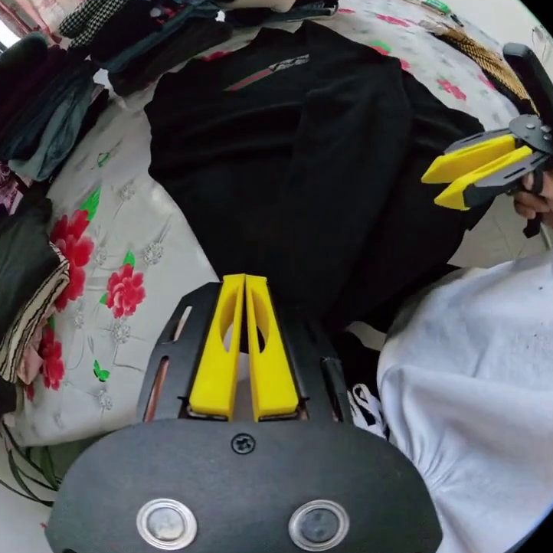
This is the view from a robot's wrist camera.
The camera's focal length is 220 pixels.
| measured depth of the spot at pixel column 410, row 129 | 27 centimetres. |
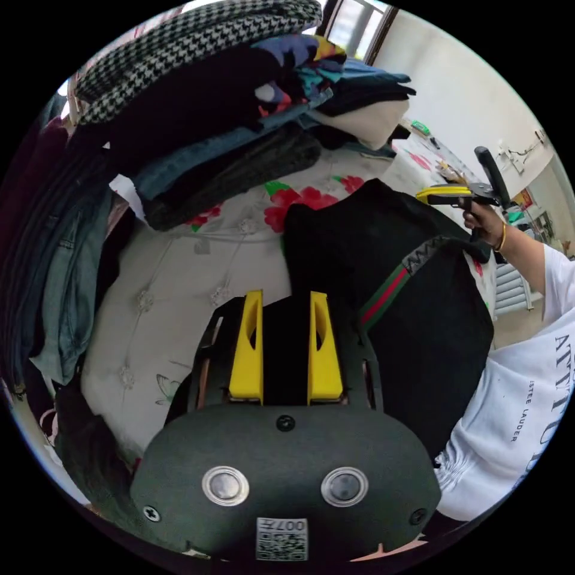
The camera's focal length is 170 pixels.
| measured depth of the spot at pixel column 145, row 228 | 24 centimetres. |
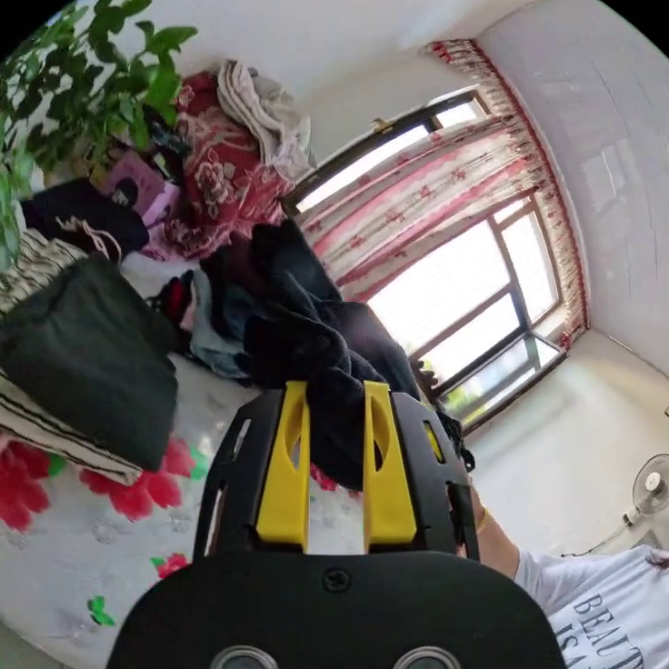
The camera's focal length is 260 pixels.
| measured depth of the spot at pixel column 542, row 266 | 249 centimetres. |
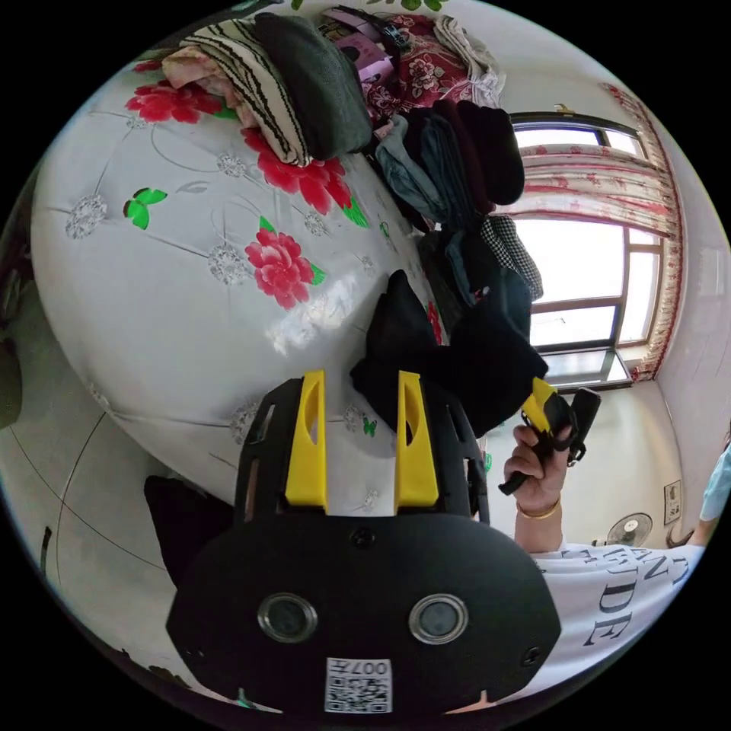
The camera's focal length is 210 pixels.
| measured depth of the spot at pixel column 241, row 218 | 15 centimetres. |
